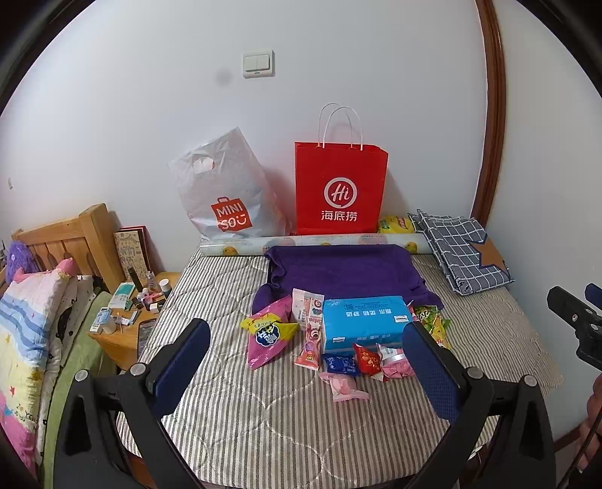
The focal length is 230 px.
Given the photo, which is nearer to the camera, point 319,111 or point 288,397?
point 288,397

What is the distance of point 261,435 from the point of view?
24.3cm

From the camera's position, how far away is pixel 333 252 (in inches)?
23.13

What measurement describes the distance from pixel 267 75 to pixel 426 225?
0.62 meters

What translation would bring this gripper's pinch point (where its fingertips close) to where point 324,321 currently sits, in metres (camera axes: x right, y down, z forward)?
(0.030, 0.069, 0.224)

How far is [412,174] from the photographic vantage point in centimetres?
66.7

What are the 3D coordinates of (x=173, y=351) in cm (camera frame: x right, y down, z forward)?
(-5.3, 3.8, 7.6)

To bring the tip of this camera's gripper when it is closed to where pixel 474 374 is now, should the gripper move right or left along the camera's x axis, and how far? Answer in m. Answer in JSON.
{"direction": "right", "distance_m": 0.064}

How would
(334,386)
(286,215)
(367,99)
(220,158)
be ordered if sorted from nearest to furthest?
(334,386) → (220,158) → (367,99) → (286,215)

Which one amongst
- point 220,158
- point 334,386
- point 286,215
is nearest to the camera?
point 334,386

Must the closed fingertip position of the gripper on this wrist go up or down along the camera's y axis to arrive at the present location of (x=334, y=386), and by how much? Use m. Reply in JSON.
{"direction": "down", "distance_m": 0.148}

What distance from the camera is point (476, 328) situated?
1.269 ft

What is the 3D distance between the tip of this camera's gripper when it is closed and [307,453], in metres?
0.24

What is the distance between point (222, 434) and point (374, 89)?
0.85 m

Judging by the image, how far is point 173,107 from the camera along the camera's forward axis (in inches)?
20.13

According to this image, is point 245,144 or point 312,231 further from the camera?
point 312,231

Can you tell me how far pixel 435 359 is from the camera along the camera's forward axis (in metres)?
0.08

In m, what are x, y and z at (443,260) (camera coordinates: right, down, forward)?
(0.366, 0.011, 0.537)

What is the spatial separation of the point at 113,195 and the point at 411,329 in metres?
0.99

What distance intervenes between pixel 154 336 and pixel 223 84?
26.22 inches

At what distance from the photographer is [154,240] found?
0.75m

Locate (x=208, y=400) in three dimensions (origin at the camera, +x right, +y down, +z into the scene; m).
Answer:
(-0.148, 0.219, 0.280)

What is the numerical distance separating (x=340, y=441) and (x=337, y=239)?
464 mm

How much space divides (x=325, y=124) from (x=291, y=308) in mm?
508

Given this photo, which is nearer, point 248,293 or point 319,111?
point 248,293

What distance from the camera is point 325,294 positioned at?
48.4 cm

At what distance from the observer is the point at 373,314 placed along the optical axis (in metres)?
0.36
